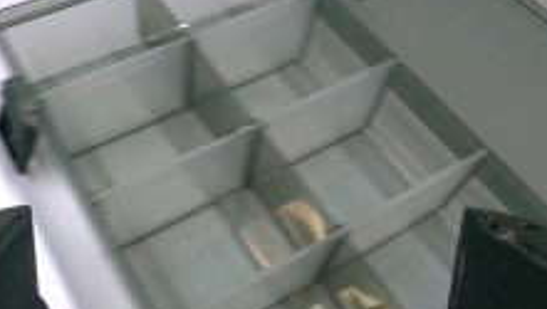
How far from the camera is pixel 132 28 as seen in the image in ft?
0.817

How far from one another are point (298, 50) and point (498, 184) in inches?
4.23

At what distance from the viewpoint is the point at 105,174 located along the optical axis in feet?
0.707

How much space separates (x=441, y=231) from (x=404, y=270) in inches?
0.96

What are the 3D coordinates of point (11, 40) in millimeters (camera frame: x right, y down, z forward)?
(-105, -46, 208)

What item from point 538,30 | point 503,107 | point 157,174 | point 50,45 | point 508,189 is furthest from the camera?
point 538,30

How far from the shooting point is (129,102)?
8.45 inches

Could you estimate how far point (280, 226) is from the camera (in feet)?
0.694

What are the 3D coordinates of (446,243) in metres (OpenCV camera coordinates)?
(0.067, 0.035, 0.219)

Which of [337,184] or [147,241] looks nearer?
[147,241]

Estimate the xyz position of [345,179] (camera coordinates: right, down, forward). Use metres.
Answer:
(0.029, 0.011, 0.231)

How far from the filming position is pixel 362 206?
224mm

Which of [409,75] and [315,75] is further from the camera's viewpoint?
[315,75]

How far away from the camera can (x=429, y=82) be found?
263mm

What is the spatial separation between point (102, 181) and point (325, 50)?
0.119 metres

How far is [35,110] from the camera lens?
7.29 inches

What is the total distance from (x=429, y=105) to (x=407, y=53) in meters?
0.065

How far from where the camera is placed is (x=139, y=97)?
8.52 inches

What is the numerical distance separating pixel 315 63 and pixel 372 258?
102 mm

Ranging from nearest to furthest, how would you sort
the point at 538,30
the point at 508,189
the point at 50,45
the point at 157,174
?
the point at 157,174
the point at 508,189
the point at 50,45
the point at 538,30

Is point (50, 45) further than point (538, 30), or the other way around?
point (538, 30)

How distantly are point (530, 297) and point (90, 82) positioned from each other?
16.0 cm

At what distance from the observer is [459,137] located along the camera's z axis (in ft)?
0.678
